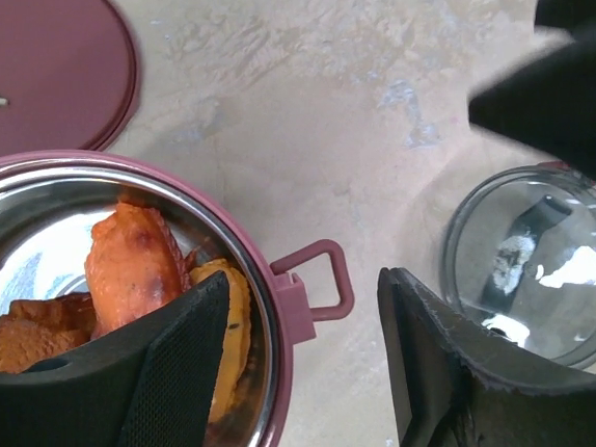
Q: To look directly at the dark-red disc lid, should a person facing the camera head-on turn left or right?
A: Right
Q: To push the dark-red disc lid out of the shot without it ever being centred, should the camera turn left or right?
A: Right
